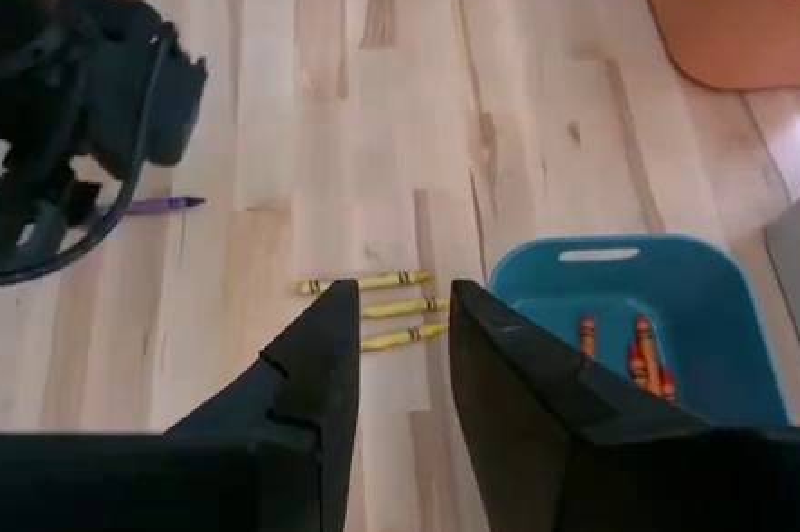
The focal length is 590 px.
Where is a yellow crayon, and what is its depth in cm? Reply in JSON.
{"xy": [396, 338], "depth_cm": 38.6}
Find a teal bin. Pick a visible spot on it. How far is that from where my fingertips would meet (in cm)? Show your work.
Where the fingertips would meet: pixel (415, 314), depth ≈ 10.9 cm
Teal bin: pixel (618, 278), depth ≈ 36.9 cm
Ahead = object depth - fingertip depth = 36.9 - 10.9 = 26.0 cm
Right of the fingertips ≈ 15.4 cm
Down from the fingertips ≈ 2.2 cm
Distance = √(ahead² + right² + down²) = √(26.0² + 15.4² + 2.2²) = 30.3 cm
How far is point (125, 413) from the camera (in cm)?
37.2
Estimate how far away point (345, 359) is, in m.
0.077
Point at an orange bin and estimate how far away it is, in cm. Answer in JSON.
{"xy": [786, 8], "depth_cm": 35.8}
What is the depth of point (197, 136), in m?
0.451
